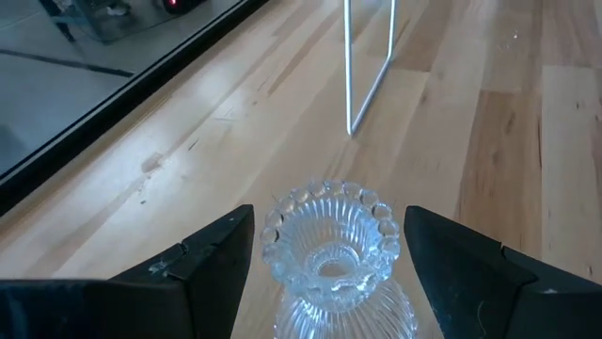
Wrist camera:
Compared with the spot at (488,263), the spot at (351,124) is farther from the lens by 18.4cm.
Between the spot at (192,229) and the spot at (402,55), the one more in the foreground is the spot at (192,229).
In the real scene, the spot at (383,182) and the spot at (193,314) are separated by 17.0cm, point to point.
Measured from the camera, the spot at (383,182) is 21.0cm away.
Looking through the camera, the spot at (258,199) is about 22.0cm away.
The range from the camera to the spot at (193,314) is 6.1cm.
